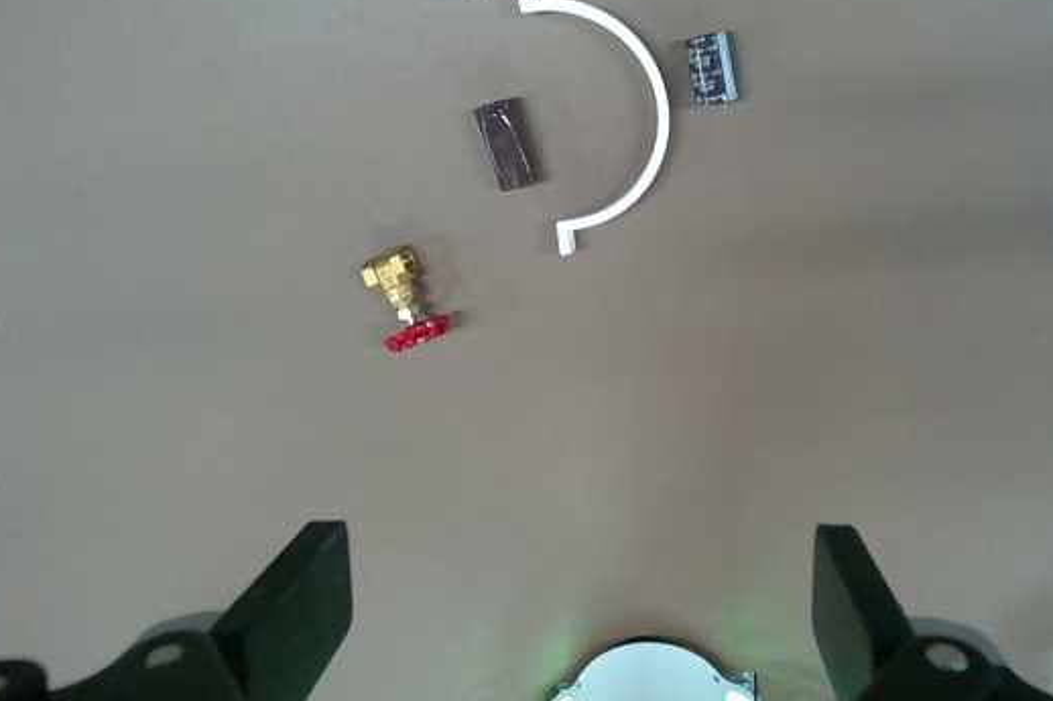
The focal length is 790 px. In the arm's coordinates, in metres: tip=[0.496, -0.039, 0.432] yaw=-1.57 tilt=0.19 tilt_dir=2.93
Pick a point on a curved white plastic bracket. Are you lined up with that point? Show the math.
Curved white plastic bracket: at (531, 3)
Where the gripper would land: (639, 197)
Gap right in the picture ≈ -0.069 m
Gap up in the picture ≈ 0.134 m
Picture right, in the arm's axes = (cos(yaw), sin(yaw)) = (cos(-1.57), sin(-1.57)) = (0.001, -1.000)
Picture up, in the arm's axes = (-sin(yaw), cos(yaw)) = (1.000, 0.001)
Move = gap right · picture right + gap up · picture up = -0.069 · (0.001, -1.000) + 0.134 · (1.000, 0.001) = (0.134, 0.069) m
New position = tip + move = (0.496, -0.039) + (0.134, 0.069) = (0.630, 0.030) m
Distance to move = √(0.134² + 0.069²) = 0.151 m
Lined up (within 0.02 m)? 0.151 ≥ 0.02, so no
